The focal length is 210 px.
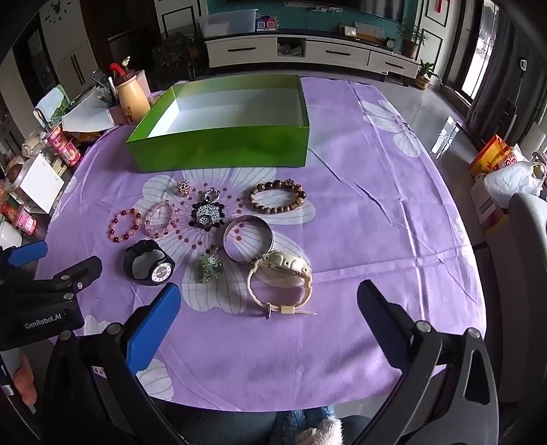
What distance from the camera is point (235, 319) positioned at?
0.203 m

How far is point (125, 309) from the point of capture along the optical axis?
0.662 ft

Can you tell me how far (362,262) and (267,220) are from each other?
0.127 m

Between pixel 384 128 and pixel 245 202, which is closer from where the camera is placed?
pixel 245 202

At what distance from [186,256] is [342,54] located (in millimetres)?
2030

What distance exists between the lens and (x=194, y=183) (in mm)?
299

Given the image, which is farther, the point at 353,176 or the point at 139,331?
the point at 353,176

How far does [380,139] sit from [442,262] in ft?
0.831

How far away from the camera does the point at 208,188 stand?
0.292m

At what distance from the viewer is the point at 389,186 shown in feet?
0.942

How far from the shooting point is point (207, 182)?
0.298m

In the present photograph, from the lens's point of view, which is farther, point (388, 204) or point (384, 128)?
point (384, 128)

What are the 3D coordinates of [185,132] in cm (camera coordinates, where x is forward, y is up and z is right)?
(24.8, 12.0, -11.3)

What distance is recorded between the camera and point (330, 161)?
0.313m

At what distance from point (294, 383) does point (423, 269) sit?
210 millimetres

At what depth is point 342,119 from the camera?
37.6 centimetres

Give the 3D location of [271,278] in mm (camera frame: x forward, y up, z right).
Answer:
(225, -61, 1)

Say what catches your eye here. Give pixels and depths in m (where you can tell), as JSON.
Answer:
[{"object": "green box", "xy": [219, 151], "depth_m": 0.280}, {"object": "cream watch", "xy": [280, 274]}]
